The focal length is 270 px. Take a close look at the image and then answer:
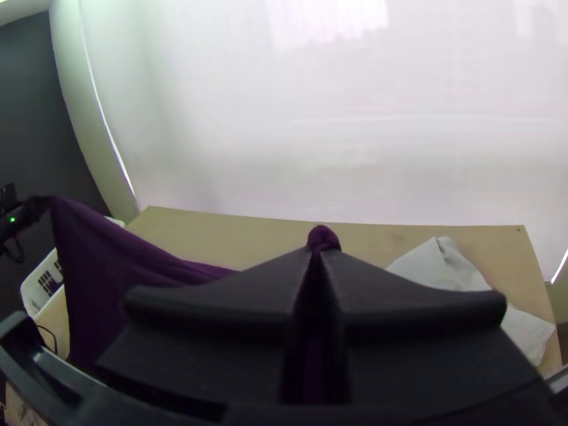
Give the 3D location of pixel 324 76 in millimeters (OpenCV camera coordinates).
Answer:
(88, -314, 562)

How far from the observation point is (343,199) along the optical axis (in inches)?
29.45

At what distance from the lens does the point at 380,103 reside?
0.547 m

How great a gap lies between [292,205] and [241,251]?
26.0 centimetres

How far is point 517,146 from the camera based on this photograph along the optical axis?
44.8cm

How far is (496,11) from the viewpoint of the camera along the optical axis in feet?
0.983

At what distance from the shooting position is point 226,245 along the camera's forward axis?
26.76 inches

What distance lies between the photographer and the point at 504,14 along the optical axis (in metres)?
0.294

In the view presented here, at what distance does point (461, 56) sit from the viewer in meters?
0.401

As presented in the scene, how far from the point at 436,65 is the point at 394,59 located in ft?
0.307

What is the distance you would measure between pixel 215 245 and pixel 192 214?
212 millimetres

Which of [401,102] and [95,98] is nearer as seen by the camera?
[401,102]

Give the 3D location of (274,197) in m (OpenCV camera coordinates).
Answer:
(-0.029, -0.048, 0.849)

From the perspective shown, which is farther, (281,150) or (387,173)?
(281,150)

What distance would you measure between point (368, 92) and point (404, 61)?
11.1 centimetres

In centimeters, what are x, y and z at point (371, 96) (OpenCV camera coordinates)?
(19.5, -26.0, 54.6)

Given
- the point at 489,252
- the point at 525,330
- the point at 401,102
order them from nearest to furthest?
the point at 525,330, the point at 489,252, the point at 401,102

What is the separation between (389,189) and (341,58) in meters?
0.354

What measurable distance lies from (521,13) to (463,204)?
51.2cm

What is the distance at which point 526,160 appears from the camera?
0.453 metres

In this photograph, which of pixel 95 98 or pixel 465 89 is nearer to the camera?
pixel 465 89

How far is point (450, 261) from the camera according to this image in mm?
384

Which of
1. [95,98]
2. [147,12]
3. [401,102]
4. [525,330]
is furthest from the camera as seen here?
[95,98]
